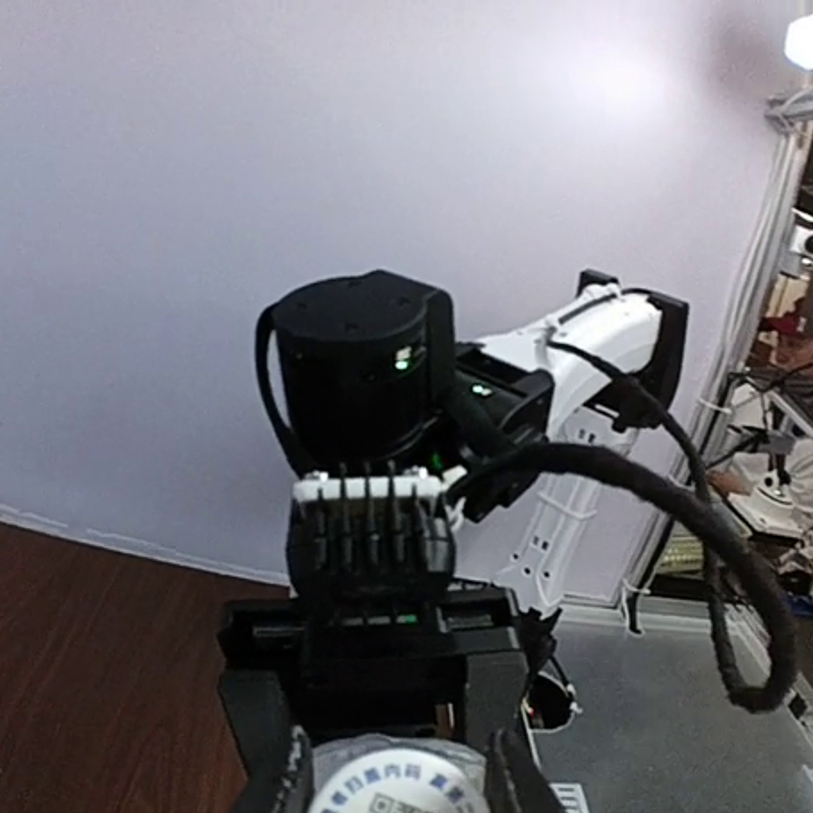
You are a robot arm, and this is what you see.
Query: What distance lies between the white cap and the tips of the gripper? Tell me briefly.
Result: The gap from the gripper tips to the white cap is around 0.016 m.
